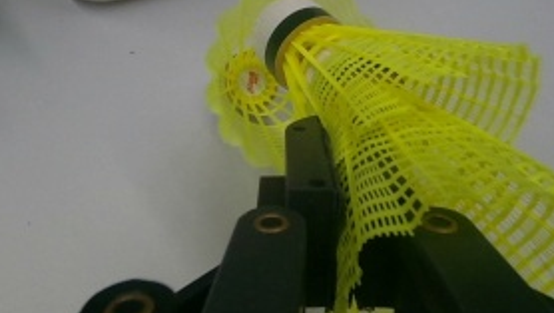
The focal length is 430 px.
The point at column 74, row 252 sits 164 millimetres from the camera.
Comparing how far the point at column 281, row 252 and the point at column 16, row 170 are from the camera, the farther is the point at column 16, row 170.
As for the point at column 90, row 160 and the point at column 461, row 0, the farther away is the point at column 461, row 0.
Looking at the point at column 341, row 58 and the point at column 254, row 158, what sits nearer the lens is the point at column 341, row 58.
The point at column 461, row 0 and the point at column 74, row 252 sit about 257 millimetres from each other.
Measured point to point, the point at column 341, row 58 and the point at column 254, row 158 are 64 millimetres apart.
